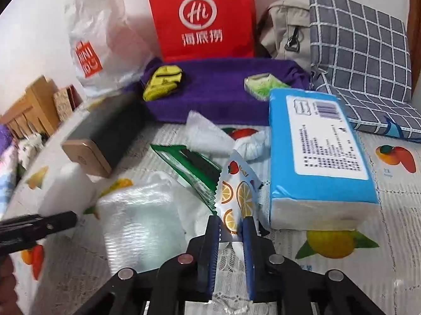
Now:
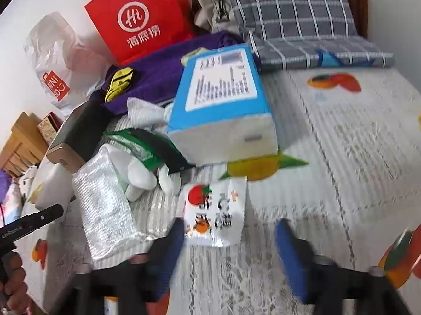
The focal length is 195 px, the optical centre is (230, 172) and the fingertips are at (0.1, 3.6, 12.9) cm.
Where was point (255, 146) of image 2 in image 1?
[344, 223]
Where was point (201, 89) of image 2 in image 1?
[309, 148]
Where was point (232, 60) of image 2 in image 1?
[329, 114]
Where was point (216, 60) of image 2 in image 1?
[311, 107]
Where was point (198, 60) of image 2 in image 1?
[289, 99]
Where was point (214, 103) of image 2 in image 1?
[329, 175]
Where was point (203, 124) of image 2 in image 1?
[319, 199]
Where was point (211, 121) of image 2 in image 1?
[328, 198]
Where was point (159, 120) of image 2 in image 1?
[224, 152]
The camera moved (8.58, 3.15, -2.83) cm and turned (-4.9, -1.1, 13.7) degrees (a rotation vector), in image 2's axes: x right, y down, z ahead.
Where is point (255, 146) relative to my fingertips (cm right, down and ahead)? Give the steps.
Match in image 1: (344, 223)
Lens distortion: too large to triangulate
Estimated depth ≈ 17.2 cm
Right of the camera = (x − centre x) × depth ÷ focal length = (255 − 230) × 17.2 ÷ 195 = 2.2 cm
Down from the camera = (y − centre y) × depth ÷ focal length = (146 − 172) × 17.2 ÷ 195 = -2.3 cm
Offset = (right, down, depth) − fingertips = (2.2, -2.3, 17.2) − (0.1, 3.6, 12.9) = (2.1, -5.9, 4.3) cm
Between the fingers? no
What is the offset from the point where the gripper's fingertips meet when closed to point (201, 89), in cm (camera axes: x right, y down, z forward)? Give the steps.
Match in image 1: (309, 148)
Lens distortion: small
Without the rotation = (309, 148) rotated by (4.9, 1.1, -13.7) degrees = (305, 112)
Shift in x = 305 − 201 = 104 px
Pixels from centre = 305 − 230 = 75 px
Depth = (focal length × move right − pixels from centre × move ahead) ÷ shift = (195 × 8.58 − 75 × (-2.83)) ÷ 104 = (1673.1 − (-212.25)) ÷ 104 = 1885.35 ÷ 104 = 18.1 cm
Right of the camera ≈ -2.9 cm
Down from the camera ≈ -8.3 cm
Offset = (right, down, depth) − fingertips = (-2.9, -8.3, 18.1) − (0.1, 3.6, 12.9) = (-3.0, -11.9, 5.2) cm
Between the fingers? no
